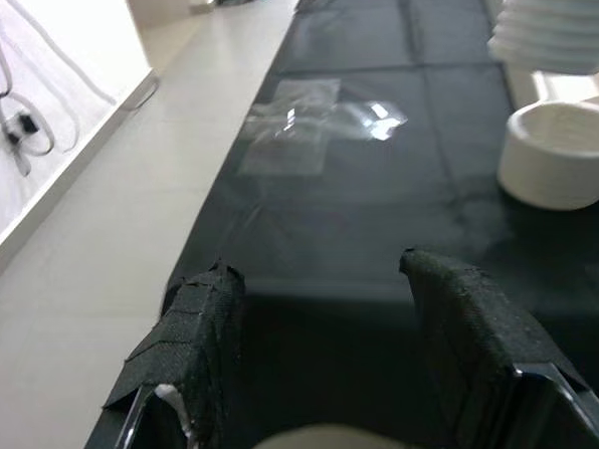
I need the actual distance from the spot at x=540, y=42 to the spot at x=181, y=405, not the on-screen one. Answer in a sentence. In the real scene, the spot at x=540, y=42 and the spot at x=181, y=405 are separated by 20.7 centimetres, point to point.
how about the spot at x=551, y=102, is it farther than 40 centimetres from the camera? no
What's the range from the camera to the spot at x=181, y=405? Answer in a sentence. The camera is separated from the spot at x=181, y=405 by 6.1 centimetres.
